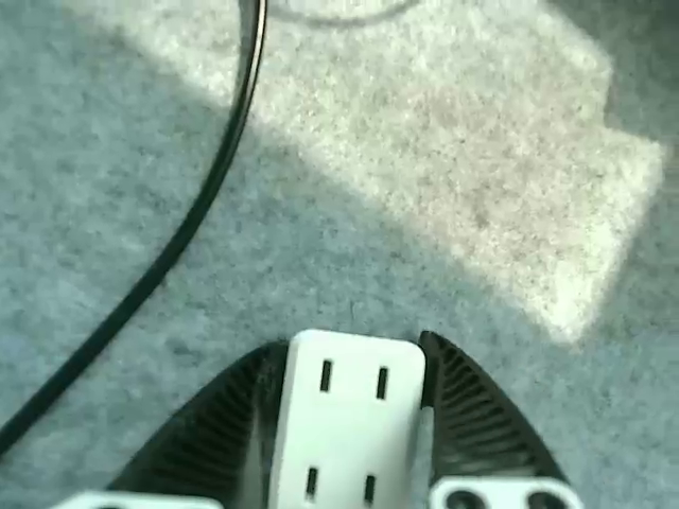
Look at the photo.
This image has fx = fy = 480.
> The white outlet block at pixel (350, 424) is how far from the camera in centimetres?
11 centimeters
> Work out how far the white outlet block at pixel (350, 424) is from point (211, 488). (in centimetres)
4 centimeters
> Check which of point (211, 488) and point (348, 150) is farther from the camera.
Point (348, 150)
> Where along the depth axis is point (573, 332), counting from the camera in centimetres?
16 centimeters
